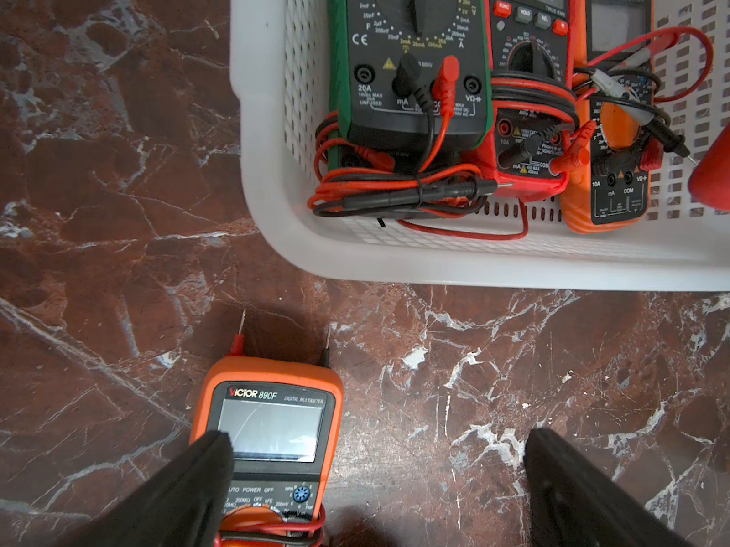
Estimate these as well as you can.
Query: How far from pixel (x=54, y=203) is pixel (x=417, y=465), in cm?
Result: 29.7 centimetres
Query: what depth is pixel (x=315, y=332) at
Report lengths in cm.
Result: 22.6 centimetres
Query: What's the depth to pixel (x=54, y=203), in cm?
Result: 18.7 centimetres
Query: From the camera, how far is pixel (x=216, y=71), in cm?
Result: 20.5 centimetres
